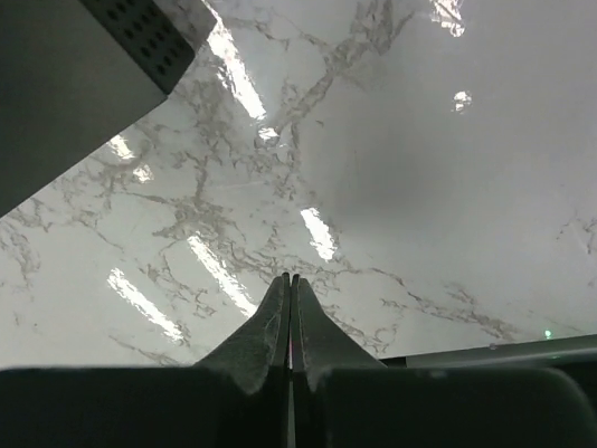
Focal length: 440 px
Q: Give me the depth of the spot at (155,15). (Unit: metres) Answer in a sentence.
A: The range from the camera to the spot at (155,15) is 0.111 m.
Q: Need depth of the spot at (245,26) from the camera. (Unit: metres) Answer in a sentence.
A: The camera's distance to the spot at (245,26) comes out to 0.115 m.
Q: Pick the nearer of the spot at (474,16) and the spot at (274,207). Answer in a sentence.
A: Out of the spot at (474,16) and the spot at (274,207), closest to the camera is the spot at (474,16).
Q: Which would the camera see as farther away: the spot at (384,104) or the spot at (164,247)? Answer in a sentence.
A: Of the spot at (384,104) and the spot at (164,247), the one with the larger depth is the spot at (164,247).
Q: How far away does the spot at (223,49) sit from the point where this was shot? (Unit: metres) Answer in a sentence.
A: The spot at (223,49) sits 0.120 m from the camera.
Q: Please give distance of the spot at (384,104) from the spot at (274,207). (Unit: metres) Reply in plain English.
A: Straight-line distance, the spot at (384,104) to the spot at (274,207): 0.054 m.
Q: how far is the spot at (155,15) from the spot at (474,16) in real life
(Unit: metres) Answer in a sentence.
A: Between the spot at (474,16) and the spot at (155,15), the distance is 0.080 m.
